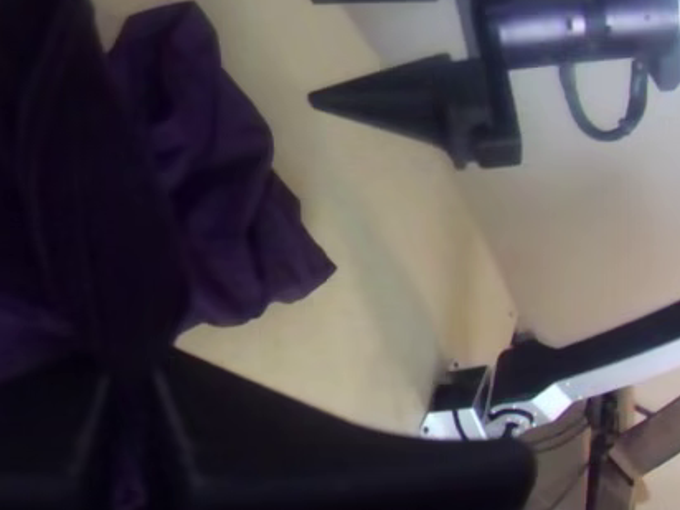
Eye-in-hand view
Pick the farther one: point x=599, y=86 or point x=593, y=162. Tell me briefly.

Farther: point x=593, y=162

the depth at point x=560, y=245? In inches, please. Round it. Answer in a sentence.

The depth is 53 inches.

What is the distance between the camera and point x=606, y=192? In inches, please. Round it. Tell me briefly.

Depth: 47 inches.

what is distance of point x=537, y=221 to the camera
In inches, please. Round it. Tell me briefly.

Maybe 52 inches.

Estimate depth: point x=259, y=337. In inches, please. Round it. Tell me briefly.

Depth: 17 inches.

